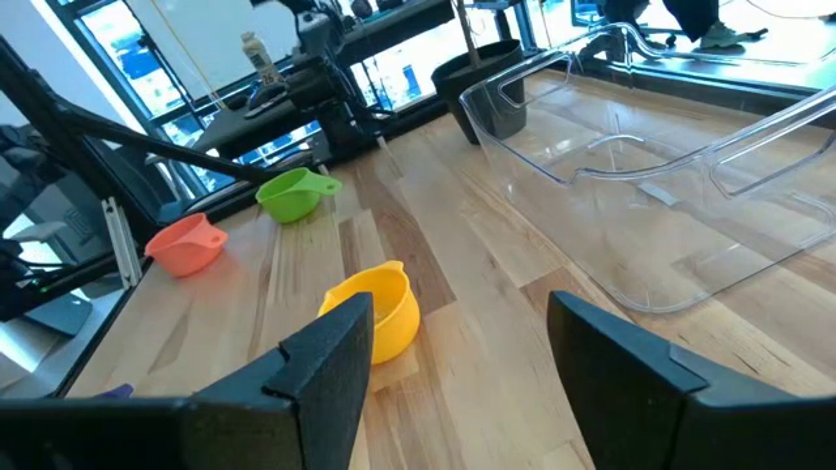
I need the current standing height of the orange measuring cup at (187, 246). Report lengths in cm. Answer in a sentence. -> It's 5.0 cm tall.
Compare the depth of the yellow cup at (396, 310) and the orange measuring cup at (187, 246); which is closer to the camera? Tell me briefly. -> the yellow cup
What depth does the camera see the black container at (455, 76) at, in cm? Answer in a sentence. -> Its depth is about 50.1 cm.
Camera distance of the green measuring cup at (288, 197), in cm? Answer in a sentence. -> Its depth is about 55.1 cm.
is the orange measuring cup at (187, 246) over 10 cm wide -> Nope.
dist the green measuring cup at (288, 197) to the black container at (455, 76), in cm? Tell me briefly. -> Roughly 26.1 cm in a straight line.
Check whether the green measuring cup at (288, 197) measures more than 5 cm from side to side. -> Yep.
